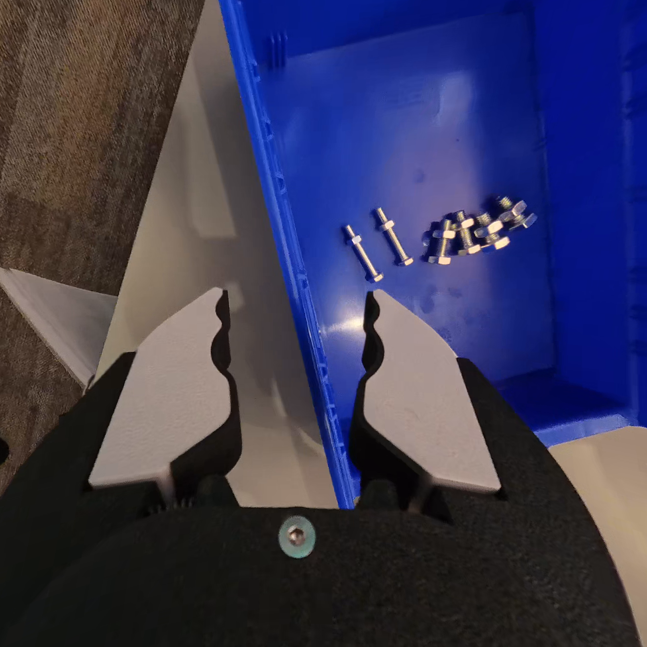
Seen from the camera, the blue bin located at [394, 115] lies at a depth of 211 millimetres.
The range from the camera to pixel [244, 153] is 205 millimetres.
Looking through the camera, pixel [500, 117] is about 222 millimetres away.
